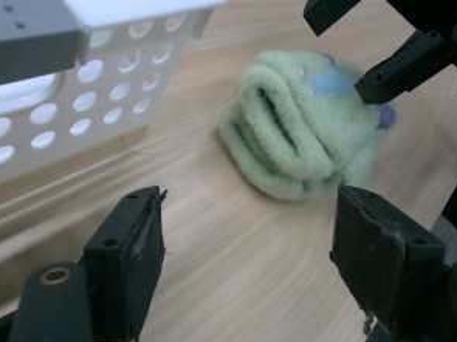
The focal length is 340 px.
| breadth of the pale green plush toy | 3.4 inches |
